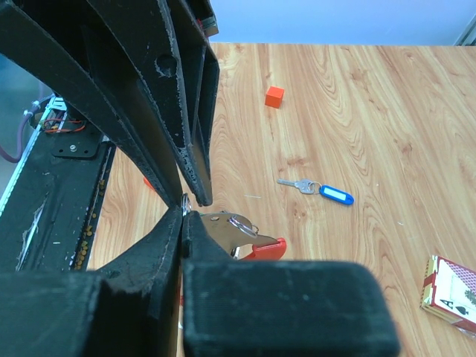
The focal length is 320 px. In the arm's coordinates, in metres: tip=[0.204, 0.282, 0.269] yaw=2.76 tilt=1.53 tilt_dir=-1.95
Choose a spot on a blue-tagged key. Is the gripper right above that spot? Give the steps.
Blue-tagged key: pixel (326, 192)
Spot straight below the gripper: (185, 332)
Offset right in the picture ≈ 0.193 m
Offset up in the picture ≈ 0.180 m
Picture right, in the arm's axes = (cos(yaw), sin(yaw)) = (cos(2.76), sin(2.76)) = (-0.928, 0.372)
Picture up, in the arm's axes = (-sin(yaw), cos(yaw)) = (-0.372, -0.928)
Move = offset right · picture right + offset up · picture up = 0.193 · (-0.928, 0.372) + 0.180 · (-0.372, -0.928) = (-0.246, -0.095) m
Goal = tip + move = (0.204, 0.282) + (-0.246, -0.095) = (-0.042, 0.187) m
Length of the move = √((-0.246)² + (-0.095)²) = 0.264 m
Lined up (within 0.02 m)? 0.264 ≥ 0.02, so no
